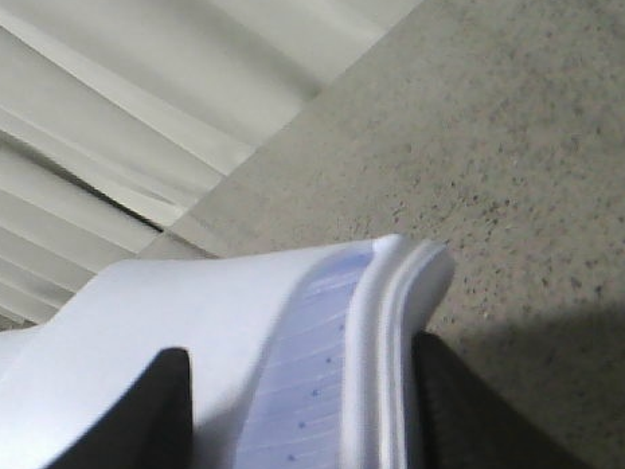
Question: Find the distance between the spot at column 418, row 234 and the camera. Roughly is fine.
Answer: 34 cm

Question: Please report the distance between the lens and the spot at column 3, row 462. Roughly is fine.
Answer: 16 cm

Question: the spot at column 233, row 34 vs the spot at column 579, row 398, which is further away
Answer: the spot at column 233, row 34

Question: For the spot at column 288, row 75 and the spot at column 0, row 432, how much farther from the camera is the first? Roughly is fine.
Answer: 48 cm

